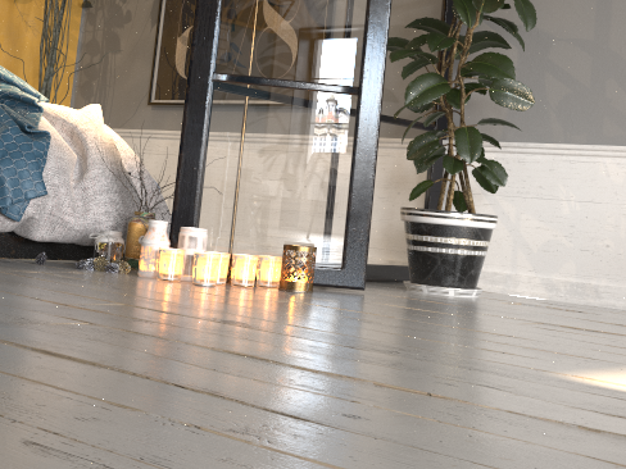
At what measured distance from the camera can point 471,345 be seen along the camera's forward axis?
2.43 m

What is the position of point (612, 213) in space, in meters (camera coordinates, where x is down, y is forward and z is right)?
(-0.08, 4.18, 1.11)

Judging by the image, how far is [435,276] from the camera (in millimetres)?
4021

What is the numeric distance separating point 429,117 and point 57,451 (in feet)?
10.6

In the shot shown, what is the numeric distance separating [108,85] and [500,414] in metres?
5.07

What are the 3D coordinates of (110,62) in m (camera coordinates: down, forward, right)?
(-0.96, 6.33, -1.12)

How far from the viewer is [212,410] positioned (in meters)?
1.43

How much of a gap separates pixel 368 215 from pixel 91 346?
1933mm

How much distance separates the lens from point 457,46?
4.21 m

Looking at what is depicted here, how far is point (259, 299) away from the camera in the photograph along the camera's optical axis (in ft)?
10.4

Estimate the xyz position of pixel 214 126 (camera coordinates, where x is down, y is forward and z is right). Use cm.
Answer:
(-36, 373, -32)

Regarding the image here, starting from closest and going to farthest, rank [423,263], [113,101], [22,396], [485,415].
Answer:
[22,396] → [485,415] → [423,263] → [113,101]

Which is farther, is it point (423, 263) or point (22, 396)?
point (423, 263)

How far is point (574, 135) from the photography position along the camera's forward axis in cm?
431

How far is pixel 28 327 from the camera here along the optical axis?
2.08 metres

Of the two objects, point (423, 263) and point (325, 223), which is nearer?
point (325, 223)

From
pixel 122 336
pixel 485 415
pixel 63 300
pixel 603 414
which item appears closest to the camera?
pixel 485 415

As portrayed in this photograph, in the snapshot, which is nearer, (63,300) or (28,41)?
(63,300)

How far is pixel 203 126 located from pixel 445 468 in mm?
2624

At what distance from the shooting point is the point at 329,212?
374 cm

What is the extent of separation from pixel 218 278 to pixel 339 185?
52 centimetres

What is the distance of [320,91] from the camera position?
3730mm

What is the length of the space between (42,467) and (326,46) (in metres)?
2.79
